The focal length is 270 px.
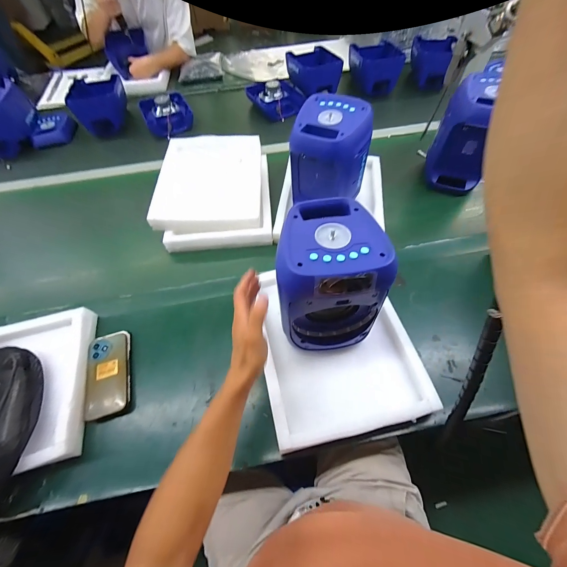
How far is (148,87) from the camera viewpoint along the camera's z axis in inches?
50.09

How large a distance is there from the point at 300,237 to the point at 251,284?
0.343ft

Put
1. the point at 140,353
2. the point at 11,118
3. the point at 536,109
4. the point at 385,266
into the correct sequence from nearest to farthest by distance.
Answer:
1. the point at 536,109
2. the point at 385,266
3. the point at 140,353
4. the point at 11,118

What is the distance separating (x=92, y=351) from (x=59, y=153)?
101.7cm

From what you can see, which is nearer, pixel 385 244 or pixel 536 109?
pixel 536 109

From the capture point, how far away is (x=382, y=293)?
1.330 ft

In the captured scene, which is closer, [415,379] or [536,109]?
[536,109]

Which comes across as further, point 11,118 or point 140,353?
point 11,118

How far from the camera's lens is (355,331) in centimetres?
50.6

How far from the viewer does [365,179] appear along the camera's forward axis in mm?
847

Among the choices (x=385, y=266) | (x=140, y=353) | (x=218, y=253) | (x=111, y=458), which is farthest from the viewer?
(x=218, y=253)

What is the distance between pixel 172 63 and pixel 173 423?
162.1 cm

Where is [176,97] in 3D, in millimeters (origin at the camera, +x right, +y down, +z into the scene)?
(-449, -777, 1125)

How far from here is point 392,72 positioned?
1.14 m

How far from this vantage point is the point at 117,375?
1.728ft

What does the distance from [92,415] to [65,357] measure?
0.13 meters

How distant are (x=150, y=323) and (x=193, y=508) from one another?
388mm

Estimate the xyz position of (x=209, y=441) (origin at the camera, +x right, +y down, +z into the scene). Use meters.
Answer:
(-0.093, 0.199, 0.339)

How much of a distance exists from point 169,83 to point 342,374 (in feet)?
5.08

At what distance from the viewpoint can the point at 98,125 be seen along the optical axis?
1.13m

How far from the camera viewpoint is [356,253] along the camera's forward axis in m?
0.37

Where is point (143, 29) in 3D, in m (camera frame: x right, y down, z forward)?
(-0.697, -1.263, 1.337)

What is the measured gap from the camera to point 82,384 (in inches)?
20.14
